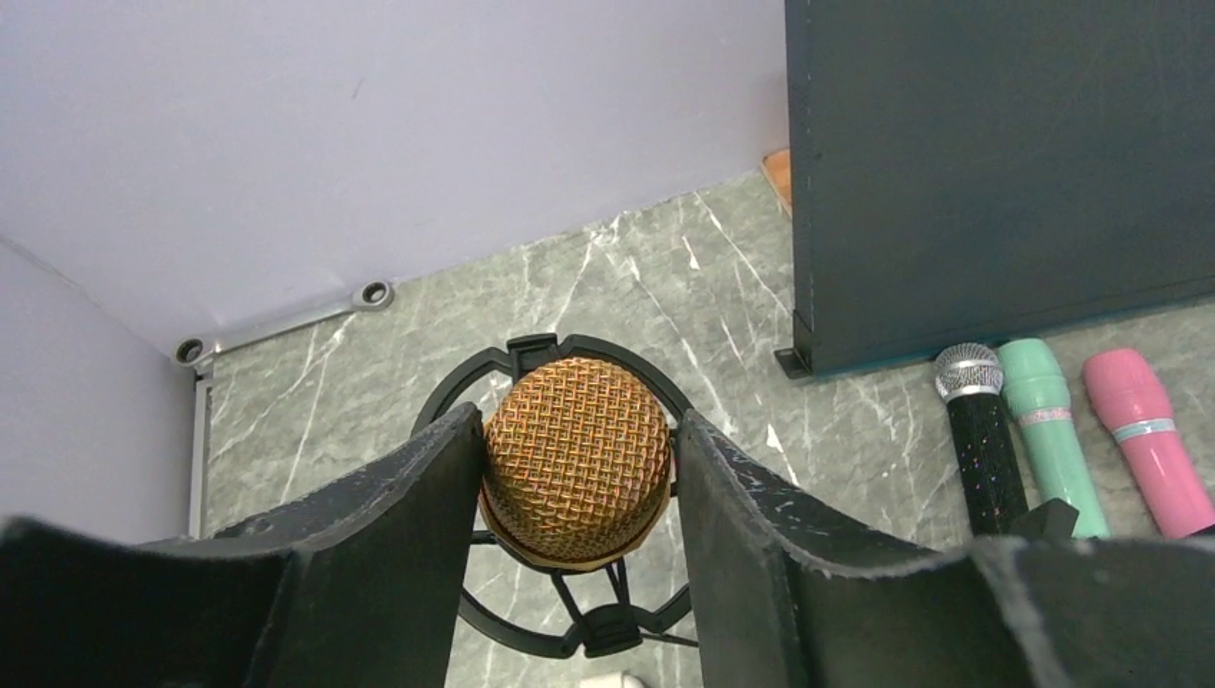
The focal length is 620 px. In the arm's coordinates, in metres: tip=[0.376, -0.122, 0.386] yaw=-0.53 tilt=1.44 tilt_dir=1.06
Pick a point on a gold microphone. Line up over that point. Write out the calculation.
Gold microphone: pixel (575, 486)
Going straight down, the gripper lands at: (580, 420)
Error right in the picture ≈ 0.001 m
Error up in the picture ≈ -0.019 m
Picture right, in the arm's axes = (cos(yaw), sin(yaw)) = (cos(-0.53), sin(-0.53)) = (0.863, -0.506)
Picture up, in the arm's axes = (-sin(yaw), cos(yaw)) = (0.506, 0.863)
Move = error right × picture right + error up × picture up = 0.001 × (0.863, -0.506) + (-0.019) × (0.506, 0.863) = (-0.009, -0.017) m
Target = tip + move = (0.376, -0.122) + (-0.009, -0.017) = (0.367, -0.139) m
Length of the move = √((-0.009)² + (-0.017)²) = 0.019 m
Lined up to begin with (within 0.02 m)? 0.019 < 0.02, so yes
